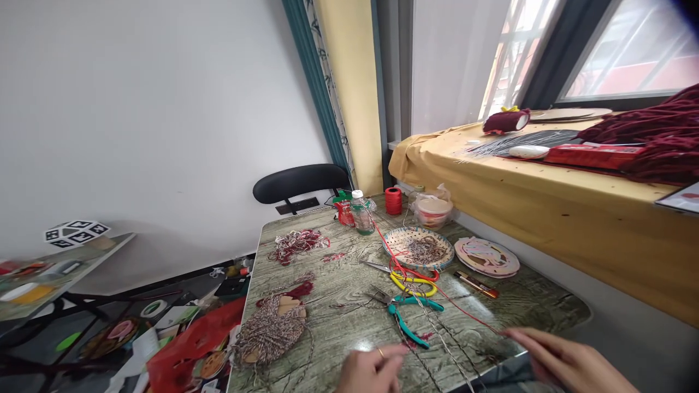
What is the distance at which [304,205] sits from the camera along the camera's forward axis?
1.108 meters

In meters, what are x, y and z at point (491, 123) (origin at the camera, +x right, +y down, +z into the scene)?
(0.425, -0.292, 0.516)

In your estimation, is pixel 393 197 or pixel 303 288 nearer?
pixel 303 288

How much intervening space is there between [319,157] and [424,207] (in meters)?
0.626

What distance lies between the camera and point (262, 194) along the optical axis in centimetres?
81.2

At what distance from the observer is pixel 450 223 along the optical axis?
0.595 meters

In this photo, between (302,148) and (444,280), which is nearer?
(444,280)

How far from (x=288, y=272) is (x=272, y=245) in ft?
0.547

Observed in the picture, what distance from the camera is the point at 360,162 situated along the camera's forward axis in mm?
708

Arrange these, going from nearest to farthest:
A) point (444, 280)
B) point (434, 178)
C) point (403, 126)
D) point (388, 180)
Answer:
point (444, 280) → point (434, 178) → point (403, 126) → point (388, 180)

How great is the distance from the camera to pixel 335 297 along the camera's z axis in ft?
1.379

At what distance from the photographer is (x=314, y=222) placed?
719 millimetres

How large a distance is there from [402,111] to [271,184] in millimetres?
649

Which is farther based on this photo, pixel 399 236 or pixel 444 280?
pixel 399 236

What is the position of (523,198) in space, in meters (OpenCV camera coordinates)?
(0.325, 0.004, 0.321)

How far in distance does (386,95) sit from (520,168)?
1.780 ft

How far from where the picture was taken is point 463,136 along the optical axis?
1.845 feet

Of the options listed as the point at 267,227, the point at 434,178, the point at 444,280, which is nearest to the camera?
the point at 444,280

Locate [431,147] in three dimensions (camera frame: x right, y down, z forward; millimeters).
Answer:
(243, -195, 510)

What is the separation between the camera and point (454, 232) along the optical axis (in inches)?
21.87

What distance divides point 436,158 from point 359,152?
30.1 centimetres

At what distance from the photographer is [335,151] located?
84.3cm

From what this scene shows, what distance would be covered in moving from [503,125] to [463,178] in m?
0.291
